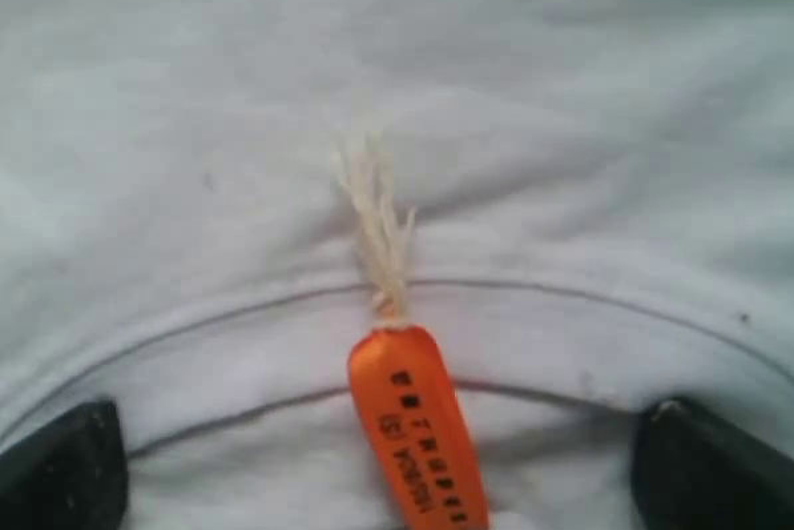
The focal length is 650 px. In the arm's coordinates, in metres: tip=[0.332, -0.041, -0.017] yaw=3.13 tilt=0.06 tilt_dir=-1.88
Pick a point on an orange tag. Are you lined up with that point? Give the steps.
Orange tag: pixel (419, 436)
Spot straight below the gripper: (379, 446)
Offset right in the image ≈ 0.006 m
Offset up in the image ≈ 0.011 m
Image right, in the arm's axes = (cos(yaw), sin(yaw)) = (cos(3.13), sin(3.13)) = (-1.000, 0.012)
Image up, in the arm's axes = (-sin(yaw), cos(yaw)) = (-0.012, -1.000)
Move = offset right · image right + offset up · image up = 0.006 · (-1.000, 0.012) + 0.011 · (-0.012, -1.000) = (-0.006, -0.011) m
New position = tip + move = (0.332, -0.041) + (-0.006, -0.011) = (0.326, -0.052) m
Distance to move = √((-0.006)² + (-0.011)²) = 0.013 m
Lined up (within 0.02 m)? 0.013 < 0.02, so yes
